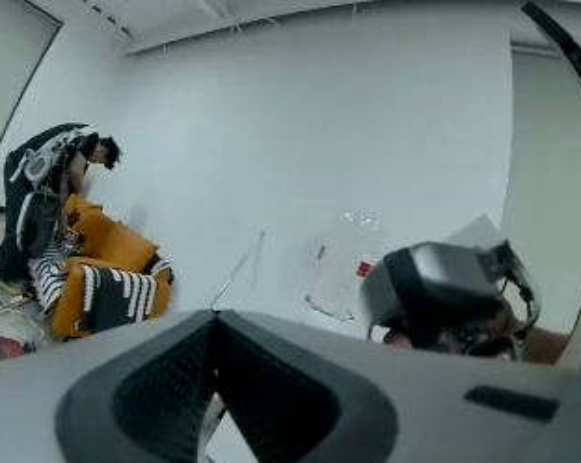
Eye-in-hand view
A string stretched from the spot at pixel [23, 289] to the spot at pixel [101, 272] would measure 0.82 m.
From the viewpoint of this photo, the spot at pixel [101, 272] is 1.29 m away.
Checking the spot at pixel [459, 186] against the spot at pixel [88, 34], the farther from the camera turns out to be the spot at pixel [88, 34].
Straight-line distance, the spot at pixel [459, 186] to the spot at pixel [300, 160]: 0.83 m.
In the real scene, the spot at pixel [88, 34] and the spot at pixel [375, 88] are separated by 3.54 m, point to point.
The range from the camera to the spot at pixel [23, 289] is 1.39 m.
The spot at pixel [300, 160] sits 1.64 m from the camera.
